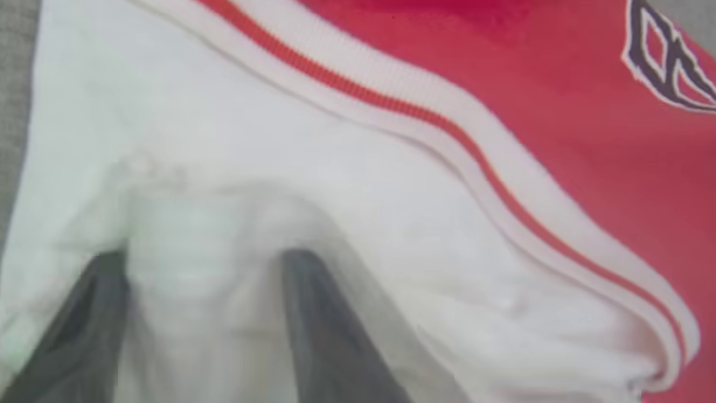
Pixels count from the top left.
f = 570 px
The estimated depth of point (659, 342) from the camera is 16.1 cm.
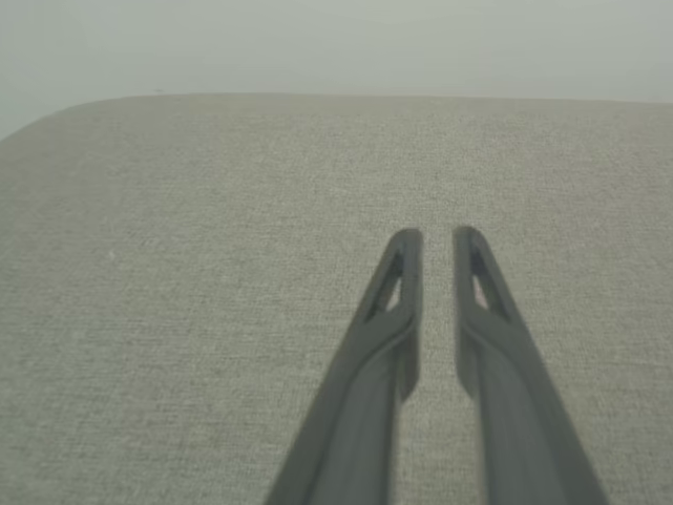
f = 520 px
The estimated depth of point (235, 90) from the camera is 69.6 cm.
